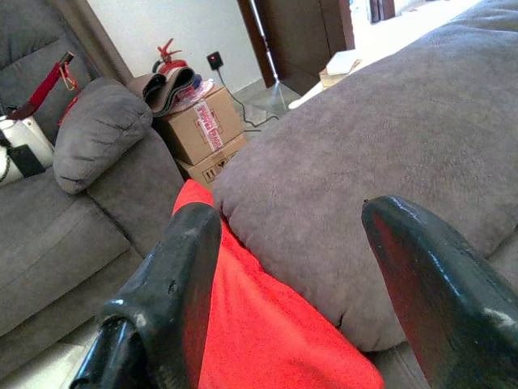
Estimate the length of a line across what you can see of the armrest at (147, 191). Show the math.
Real size ≈ 21.2 cm
Edge pixels: (115, 222), (175, 165)
Size in pixels = √((175 - 115)² + (222 - 165)²) = 83 px
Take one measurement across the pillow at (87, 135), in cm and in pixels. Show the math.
Real size ≈ 24.9 cm
Edge pixels: (53, 166), (133, 95)
Size in pixels = √((133 - 53)² + (166 - 95)²) = 107 px
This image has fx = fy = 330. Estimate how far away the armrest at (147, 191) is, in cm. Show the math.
Distance from the camera = focal length × real size / size in pixels = 330 × 21.2 / 83 = 84.3 cm
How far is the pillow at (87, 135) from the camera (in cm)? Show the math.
Distance from the camera = focal length × real size / size in pixels = 330 × 24.9 / 107 = 76.8 cm
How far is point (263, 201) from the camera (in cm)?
31.4
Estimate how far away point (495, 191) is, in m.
0.289
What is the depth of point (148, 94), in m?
0.930
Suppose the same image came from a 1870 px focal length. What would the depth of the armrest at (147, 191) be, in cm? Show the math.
Distance from the camera = focal length × real size / size in pixels = 1870 × 21.2 / 83 = 477.6 cm
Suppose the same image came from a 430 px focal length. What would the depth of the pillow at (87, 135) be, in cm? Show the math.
Distance from the camera = focal length × real size / size in pixels = 430 × 24.9 / 107 = 100.1 cm
